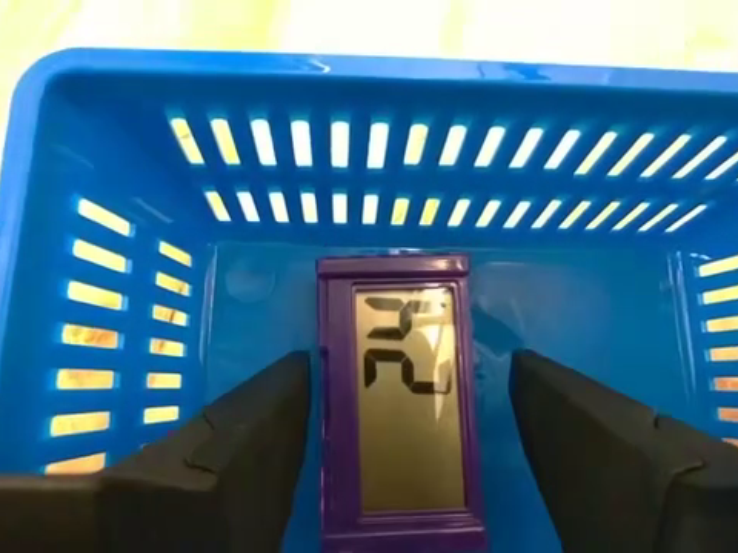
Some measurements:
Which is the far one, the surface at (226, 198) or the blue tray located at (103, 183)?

The surface at (226, 198) is further away.

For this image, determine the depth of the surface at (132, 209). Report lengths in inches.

I'd say 3.7 inches.

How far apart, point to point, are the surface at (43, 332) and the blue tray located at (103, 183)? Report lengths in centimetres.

I get 2.7 centimetres.

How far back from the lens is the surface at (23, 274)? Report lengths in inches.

About 2.7 inches from the camera.

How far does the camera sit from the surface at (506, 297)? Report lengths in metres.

Around 0.128 metres.

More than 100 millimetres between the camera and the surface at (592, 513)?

No

